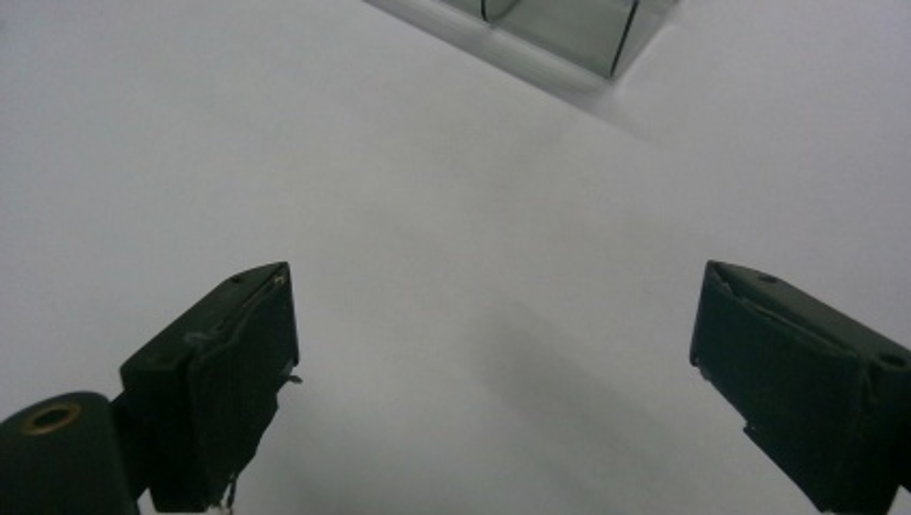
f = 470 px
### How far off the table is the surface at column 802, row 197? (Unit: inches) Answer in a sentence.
Its height is 0.0 inches.

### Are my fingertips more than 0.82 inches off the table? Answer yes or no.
yes

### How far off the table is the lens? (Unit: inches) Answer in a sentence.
It's 6.0 inches up.

